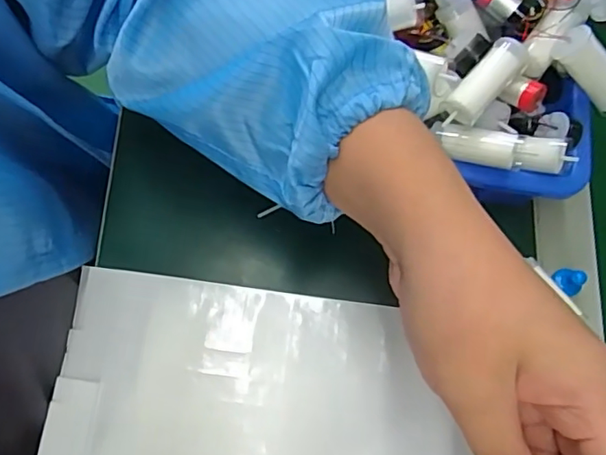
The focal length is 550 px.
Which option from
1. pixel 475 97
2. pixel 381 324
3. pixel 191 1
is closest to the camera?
pixel 191 1

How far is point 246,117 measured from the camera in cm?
26.8

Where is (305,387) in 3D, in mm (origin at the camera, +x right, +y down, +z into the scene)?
(1, 99, 340)

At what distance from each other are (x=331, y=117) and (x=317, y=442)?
7.69 inches

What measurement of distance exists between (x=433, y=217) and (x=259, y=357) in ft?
0.55

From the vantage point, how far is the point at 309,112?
22.9cm

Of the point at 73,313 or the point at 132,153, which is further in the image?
the point at 132,153

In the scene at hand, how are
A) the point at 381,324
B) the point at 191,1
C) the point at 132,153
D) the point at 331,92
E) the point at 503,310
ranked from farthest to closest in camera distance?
the point at 132,153
the point at 381,324
the point at 191,1
the point at 331,92
the point at 503,310

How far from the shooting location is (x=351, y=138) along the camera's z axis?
242 mm

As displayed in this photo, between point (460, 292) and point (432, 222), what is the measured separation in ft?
0.10

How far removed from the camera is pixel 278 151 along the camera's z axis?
0.891 ft

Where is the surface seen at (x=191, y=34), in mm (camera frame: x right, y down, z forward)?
(-55, -95, 270)

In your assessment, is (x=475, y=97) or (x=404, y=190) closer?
(x=404, y=190)

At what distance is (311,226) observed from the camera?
36.9 centimetres

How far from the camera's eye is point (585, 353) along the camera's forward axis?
21.0 cm

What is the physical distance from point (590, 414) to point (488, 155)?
0.509 ft

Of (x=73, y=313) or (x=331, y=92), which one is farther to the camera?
(x=73, y=313)

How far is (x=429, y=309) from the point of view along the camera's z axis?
0.733 feet

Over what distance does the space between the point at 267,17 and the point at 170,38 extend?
2.03 inches

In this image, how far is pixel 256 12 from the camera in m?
0.26

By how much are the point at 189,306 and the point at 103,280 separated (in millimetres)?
60

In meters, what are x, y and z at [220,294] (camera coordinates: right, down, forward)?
(-0.053, 0.044, 0.355)

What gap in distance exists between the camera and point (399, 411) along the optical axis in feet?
1.07
